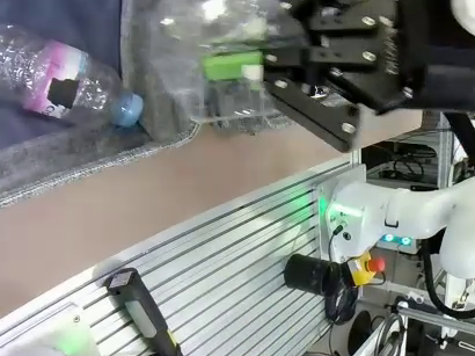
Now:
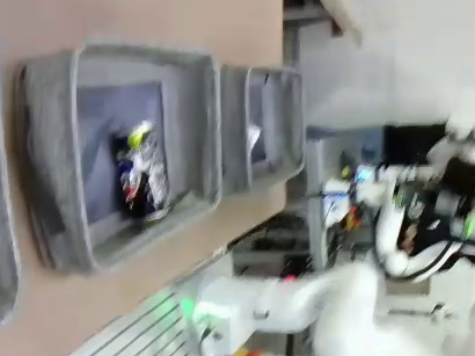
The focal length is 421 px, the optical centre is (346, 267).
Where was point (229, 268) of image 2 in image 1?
[364, 177]
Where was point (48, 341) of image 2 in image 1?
[204, 189]
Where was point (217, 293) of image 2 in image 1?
[351, 197]
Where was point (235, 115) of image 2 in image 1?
hidden
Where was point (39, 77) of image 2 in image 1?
out of view
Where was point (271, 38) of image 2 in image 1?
out of view
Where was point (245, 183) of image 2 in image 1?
hidden
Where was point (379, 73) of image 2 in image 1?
out of view
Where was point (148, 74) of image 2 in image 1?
out of view
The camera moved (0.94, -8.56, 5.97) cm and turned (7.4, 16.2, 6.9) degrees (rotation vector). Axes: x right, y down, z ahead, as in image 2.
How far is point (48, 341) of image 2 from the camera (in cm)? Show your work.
Match in image 1: (204, 189)
Lens distortion: too large to triangulate
Estimated depth ≈ 36.6 cm
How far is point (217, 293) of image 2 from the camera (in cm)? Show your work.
Match in image 1: (351, 197)
Lens distortion: too large to triangulate
Estimated depth ≈ 91.2 cm
